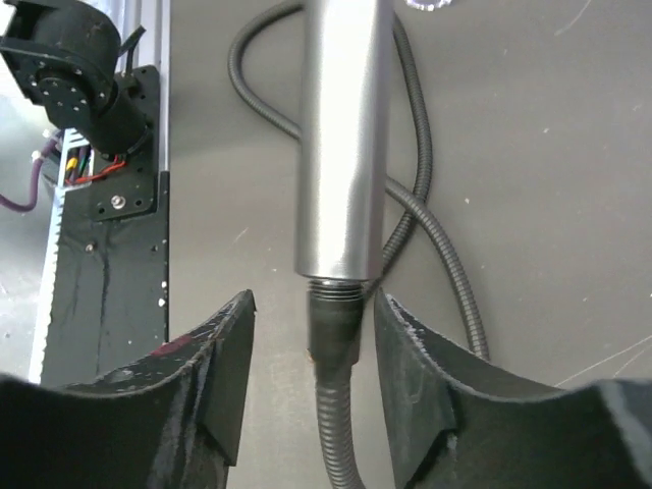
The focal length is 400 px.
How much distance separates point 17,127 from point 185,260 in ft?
1.002

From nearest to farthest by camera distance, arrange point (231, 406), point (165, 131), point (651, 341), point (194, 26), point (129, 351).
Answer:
point (231, 406) → point (651, 341) → point (129, 351) → point (165, 131) → point (194, 26)

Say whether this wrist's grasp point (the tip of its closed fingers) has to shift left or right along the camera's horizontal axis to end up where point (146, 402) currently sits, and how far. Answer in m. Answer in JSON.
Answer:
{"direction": "left", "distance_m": 0.022}

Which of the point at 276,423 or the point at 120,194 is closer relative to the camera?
the point at 276,423

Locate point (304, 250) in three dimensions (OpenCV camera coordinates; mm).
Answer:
(-8, 1, 152)

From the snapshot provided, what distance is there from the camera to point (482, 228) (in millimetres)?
347

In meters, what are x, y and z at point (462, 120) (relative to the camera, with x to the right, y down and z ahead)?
(0.134, -0.125, 0.390)

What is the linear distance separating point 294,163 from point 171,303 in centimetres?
17.9

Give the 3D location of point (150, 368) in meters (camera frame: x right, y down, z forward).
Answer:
(-0.036, 0.024, 0.081)

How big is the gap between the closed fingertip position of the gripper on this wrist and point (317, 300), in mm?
3

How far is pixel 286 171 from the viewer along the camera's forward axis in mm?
400

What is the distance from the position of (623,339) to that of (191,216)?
0.387 metres

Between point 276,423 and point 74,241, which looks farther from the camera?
point 74,241

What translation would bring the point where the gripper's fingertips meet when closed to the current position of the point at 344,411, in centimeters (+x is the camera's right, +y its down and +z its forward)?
(1.1, 4.5, 0.9)

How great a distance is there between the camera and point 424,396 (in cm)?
7.8

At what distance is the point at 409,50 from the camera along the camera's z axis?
0.417 m

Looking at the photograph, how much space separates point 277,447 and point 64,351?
8.52 inches

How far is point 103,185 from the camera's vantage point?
0.416 m

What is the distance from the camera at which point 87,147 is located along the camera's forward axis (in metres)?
0.451

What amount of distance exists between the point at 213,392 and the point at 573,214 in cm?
35.2

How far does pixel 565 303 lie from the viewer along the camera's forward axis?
0.314 m

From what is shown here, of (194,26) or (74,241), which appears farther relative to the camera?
(194,26)

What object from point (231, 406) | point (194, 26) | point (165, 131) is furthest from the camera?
point (194, 26)

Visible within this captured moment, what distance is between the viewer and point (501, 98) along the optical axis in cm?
39.3

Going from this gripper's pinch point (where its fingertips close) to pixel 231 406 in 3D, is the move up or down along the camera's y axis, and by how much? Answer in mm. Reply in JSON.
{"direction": "down", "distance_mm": 22}

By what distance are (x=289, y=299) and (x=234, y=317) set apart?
23.8cm

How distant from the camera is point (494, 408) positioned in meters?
0.048
